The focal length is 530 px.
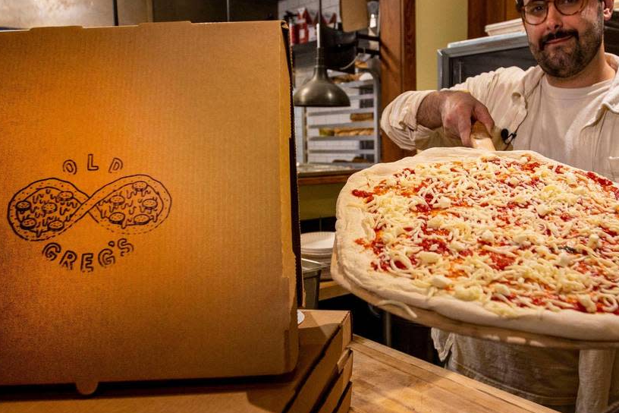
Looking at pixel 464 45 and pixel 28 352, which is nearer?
pixel 28 352

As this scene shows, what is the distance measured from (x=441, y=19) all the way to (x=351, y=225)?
299 centimetres

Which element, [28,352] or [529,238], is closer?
[28,352]

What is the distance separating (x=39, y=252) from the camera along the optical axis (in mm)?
759

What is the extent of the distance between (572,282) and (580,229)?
0.61 feet

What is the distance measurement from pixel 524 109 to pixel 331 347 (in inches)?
49.7

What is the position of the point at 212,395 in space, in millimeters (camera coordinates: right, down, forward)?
(-126, 248, 711)

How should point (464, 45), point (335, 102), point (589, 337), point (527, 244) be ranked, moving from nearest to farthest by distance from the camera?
point (589, 337) → point (527, 244) → point (464, 45) → point (335, 102)

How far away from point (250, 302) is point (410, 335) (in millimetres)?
2106

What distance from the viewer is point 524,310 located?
743 millimetres

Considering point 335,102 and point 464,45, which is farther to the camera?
point 335,102

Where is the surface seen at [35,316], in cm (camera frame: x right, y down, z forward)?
(-37, 15, 74)

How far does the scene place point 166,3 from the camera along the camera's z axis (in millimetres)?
5832

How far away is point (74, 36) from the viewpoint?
0.83 m

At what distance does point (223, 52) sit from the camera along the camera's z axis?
81 centimetres

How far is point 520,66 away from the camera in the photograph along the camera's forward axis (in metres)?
2.43

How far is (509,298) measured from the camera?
79cm

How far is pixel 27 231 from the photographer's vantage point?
77 centimetres

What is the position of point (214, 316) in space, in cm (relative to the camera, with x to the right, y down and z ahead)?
(-13, 15, 73)

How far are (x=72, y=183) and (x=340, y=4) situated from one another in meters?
3.87

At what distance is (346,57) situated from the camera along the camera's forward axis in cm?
369

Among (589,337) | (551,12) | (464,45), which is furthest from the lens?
(464,45)

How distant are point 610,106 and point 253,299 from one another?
4.33 feet
